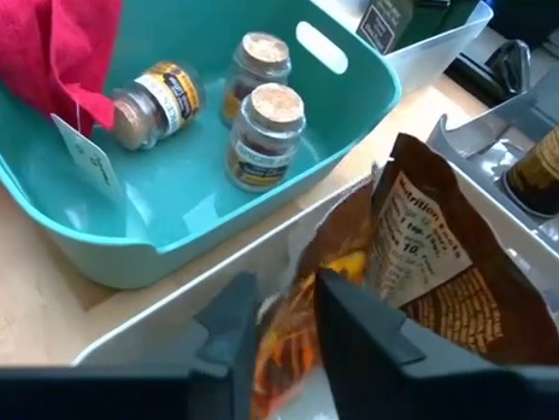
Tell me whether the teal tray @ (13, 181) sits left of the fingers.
Yes
